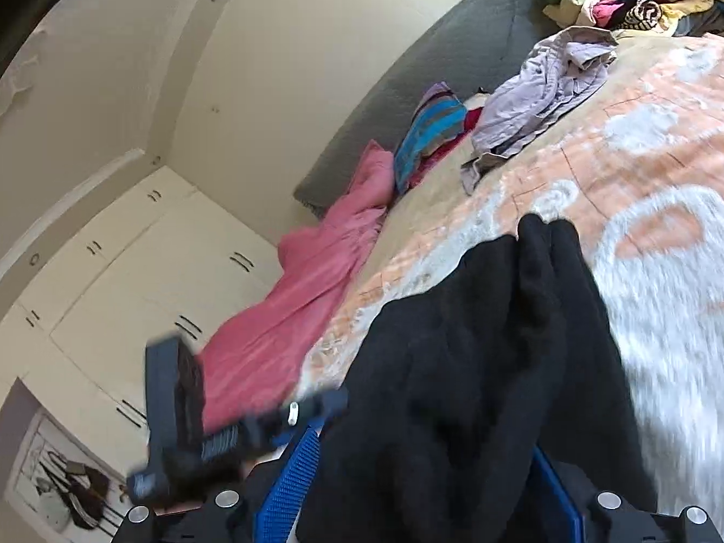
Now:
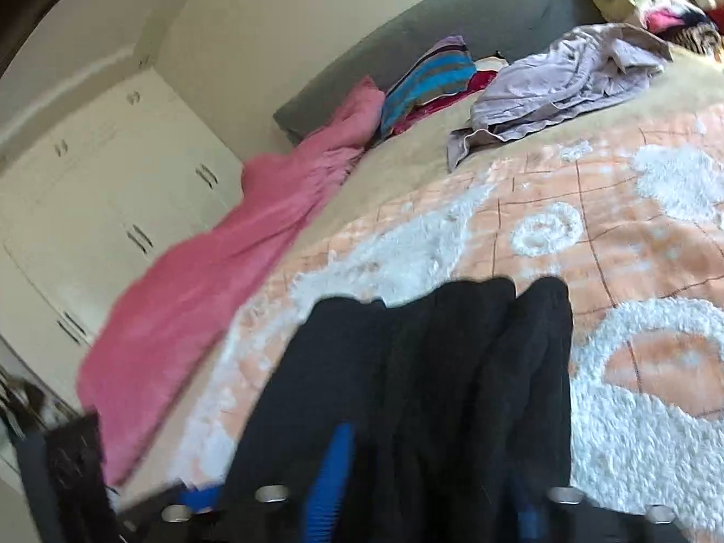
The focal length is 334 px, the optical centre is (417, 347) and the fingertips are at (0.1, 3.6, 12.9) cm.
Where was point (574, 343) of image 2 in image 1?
[589, 251]
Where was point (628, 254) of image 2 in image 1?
[611, 188]
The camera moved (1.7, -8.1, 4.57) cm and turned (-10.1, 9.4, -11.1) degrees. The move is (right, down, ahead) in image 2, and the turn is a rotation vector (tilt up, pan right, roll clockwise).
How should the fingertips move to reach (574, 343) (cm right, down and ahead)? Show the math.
In image 1: (589, 251)
Lens distortion: too large to triangulate
Depth ≈ 16.5 cm
Right of the camera ≈ 8.4 cm
Down from the camera ≈ -0.2 cm
From the fingertips = (right, down, depth) - fingertips = (8.4, -0.2, 16.5) - (0.1, 3.6, 12.9) = (8.3, -3.8, 3.6) cm
Is that point where the fingertips would close? no
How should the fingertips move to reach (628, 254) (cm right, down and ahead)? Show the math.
In image 1: (611, 188)
Lens distortion: too large to triangulate
Depth ≈ 17.6 cm
Right of the camera ≈ 13.5 cm
Down from the camera ≈ -6.0 cm
From the fingertips = (right, down, depth) - fingertips = (13.5, -6.0, 17.6) - (0.1, 3.6, 12.9) = (13.4, -9.6, 4.7) cm
Is that point where the fingertips would close? no
